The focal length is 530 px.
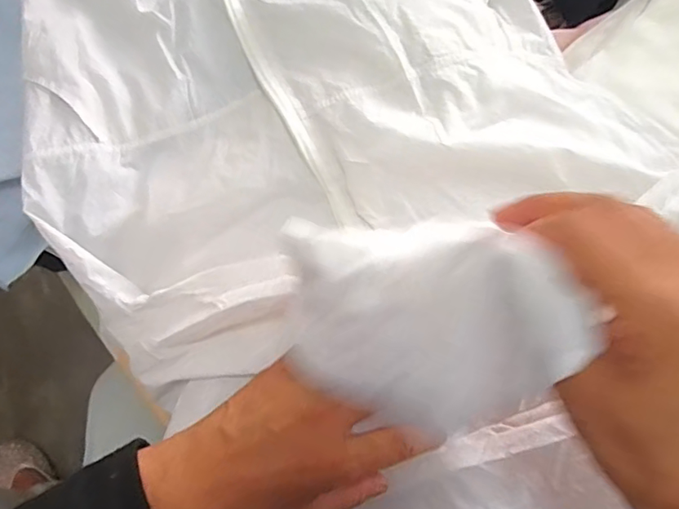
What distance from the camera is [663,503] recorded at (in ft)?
0.557

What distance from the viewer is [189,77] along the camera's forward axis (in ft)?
1.277

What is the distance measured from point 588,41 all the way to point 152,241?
1.420 ft

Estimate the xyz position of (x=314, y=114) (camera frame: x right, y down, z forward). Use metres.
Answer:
(-0.016, -0.092, 0.347)

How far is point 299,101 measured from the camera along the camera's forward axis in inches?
13.81

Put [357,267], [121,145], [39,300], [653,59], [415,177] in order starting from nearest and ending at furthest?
[357,267], [415,177], [121,145], [653,59], [39,300]

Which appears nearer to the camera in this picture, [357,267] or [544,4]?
[357,267]

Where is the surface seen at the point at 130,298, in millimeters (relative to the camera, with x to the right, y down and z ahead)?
(-133, 28, 335)

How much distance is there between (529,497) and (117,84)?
15.17 inches

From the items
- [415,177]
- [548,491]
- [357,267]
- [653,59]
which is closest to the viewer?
[357,267]

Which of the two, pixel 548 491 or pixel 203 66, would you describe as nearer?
pixel 548 491

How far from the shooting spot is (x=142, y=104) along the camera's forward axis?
0.385 m

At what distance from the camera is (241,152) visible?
0.351 metres

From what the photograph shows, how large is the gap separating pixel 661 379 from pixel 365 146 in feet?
0.704

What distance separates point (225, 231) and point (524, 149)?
0.194 meters

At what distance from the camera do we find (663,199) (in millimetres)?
324

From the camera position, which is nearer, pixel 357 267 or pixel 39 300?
pixel 357 267

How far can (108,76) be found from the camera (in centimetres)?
39.5

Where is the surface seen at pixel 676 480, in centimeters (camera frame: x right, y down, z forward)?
(10.6, 7.1, 16.8)

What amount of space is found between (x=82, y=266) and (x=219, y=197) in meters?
0.098

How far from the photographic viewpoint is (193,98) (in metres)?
0.383

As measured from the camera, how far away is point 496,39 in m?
0.371
